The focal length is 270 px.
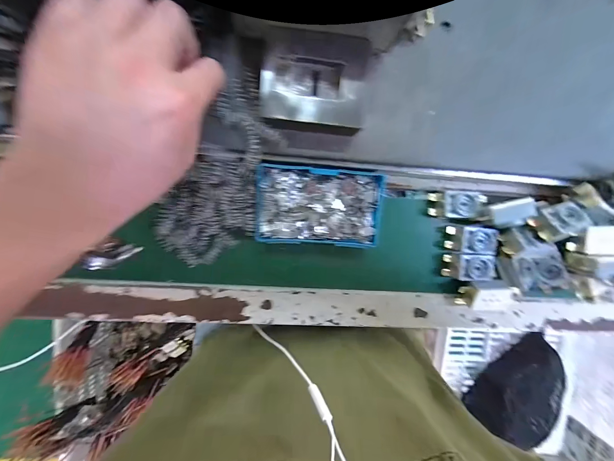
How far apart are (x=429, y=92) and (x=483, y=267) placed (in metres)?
0.178

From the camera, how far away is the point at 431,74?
9.27 inches

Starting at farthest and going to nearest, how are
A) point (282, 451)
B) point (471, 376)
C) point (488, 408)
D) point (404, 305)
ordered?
point (471, 376), point (488, 408), point (404, 305), point (282, 451)

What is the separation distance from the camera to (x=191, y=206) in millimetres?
243

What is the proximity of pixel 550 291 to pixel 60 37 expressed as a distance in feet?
1.465

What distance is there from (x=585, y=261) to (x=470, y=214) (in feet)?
0.384

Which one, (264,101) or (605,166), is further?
(605,166)

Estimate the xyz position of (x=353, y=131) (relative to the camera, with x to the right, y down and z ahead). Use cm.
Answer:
(3.9, -8.1, 21.9)

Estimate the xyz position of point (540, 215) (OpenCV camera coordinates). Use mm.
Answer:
(222, -14, 252)

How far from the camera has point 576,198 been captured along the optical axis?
0.848ft

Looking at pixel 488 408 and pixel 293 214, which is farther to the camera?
pixel 488 408

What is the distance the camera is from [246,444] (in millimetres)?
202

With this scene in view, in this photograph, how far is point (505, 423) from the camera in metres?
0.471

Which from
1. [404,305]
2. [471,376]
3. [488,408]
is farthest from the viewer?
[471,376]

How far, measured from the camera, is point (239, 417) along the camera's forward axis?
220mm

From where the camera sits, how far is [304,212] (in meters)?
0.253

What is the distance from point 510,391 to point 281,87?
2.055ft

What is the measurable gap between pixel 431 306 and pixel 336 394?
13.5cm

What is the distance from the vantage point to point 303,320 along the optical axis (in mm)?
280

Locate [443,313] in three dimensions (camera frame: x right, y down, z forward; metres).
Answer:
(0.148, 0.090, 0.288)

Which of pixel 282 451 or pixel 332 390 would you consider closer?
pixel 282 451

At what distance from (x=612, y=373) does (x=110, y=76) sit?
3.611ft

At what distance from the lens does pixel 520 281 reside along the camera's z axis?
271 millimetres
